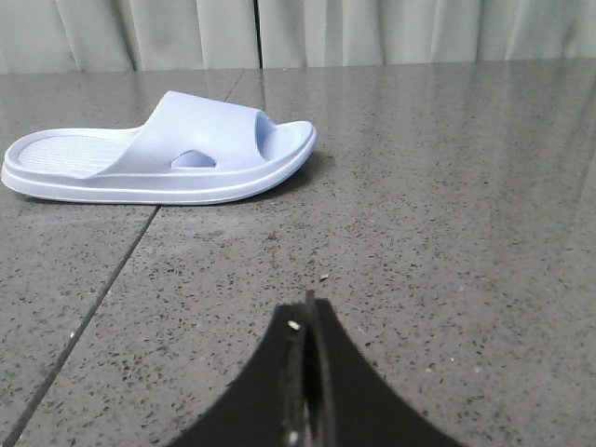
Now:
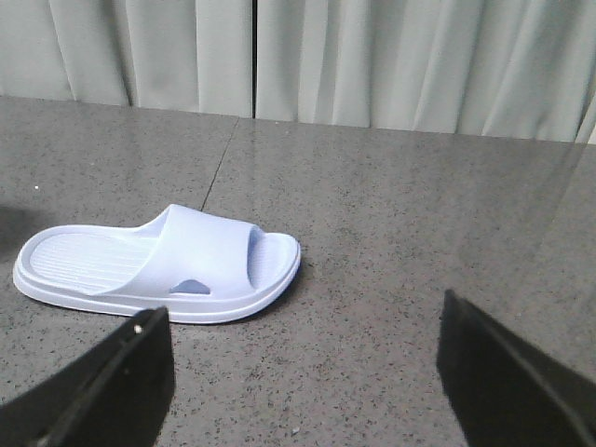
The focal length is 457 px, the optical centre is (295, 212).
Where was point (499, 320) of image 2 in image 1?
[556, 179]
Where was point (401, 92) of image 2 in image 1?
[414, 21]
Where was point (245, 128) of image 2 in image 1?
[252, 75]
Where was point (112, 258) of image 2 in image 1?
[107, 151]
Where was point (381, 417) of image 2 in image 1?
[427, 261]
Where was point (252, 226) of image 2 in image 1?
[260, 112]
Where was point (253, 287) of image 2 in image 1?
[265, 158]
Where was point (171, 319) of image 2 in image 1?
[175, 200]
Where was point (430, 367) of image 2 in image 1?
[480, 219]
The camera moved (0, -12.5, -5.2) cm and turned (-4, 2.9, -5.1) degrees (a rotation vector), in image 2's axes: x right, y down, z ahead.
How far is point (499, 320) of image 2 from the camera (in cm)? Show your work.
In image 1: (556, 179)
Lens distortion: small
Without the rotation = (556, 179) rotated by (4, -2.9, 5.1) degrees = (531, 170)
Shift in y = 170 - 320 = -150 px
Pixels from centre = 170 - 212 = -42 px
Depth = (focal length × move down - pixels from centre × move ahead) / shift = (457 × (-12.5) - (-42) × (-5.2)) / (-150) = (-5712.5 - 218.4) / (-150) = -5930.9 / (-150) = 39.5 cm
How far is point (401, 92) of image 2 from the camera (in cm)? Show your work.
In image 1: (414, 21)
Lens distortion: small
Without the rotation = (414, 21) rotated by (4, -2.9, 5.1) degrees = (411, -4)
Shift in y = -4 - 92 = -96 px
Pixels from centre = -4 - 212 = -216 px
Depth = (focal length × move down - pixels from centre × move ahead) / shift = (457 × (-12.5) - (-216) × (-5.2)) / (-96) = (-5712.5 - 1123.2) / (-96) = -6835.7 / (-96) = 71.2 cm
